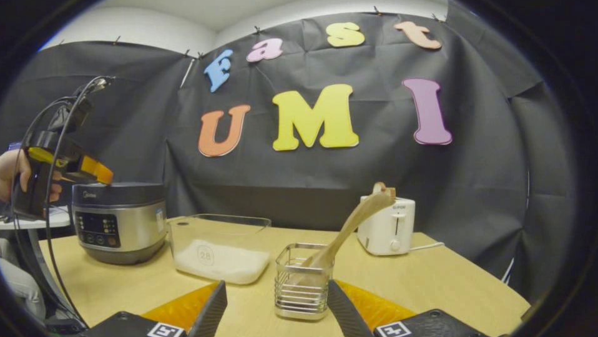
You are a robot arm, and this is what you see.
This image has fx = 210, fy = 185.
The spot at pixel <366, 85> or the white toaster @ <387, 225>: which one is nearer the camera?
The white toaster @ <387, 225>, by the look of it.
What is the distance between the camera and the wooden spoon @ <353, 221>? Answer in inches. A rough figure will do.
The wooden spoon @ <353, 221> sits about 9in away.
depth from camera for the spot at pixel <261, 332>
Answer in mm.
Approximately 169mm.
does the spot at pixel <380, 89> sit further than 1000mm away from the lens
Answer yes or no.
no
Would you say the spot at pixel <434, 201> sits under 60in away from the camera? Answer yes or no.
yes
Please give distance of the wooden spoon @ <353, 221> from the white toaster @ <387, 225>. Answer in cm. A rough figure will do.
That's roughly 31cm.
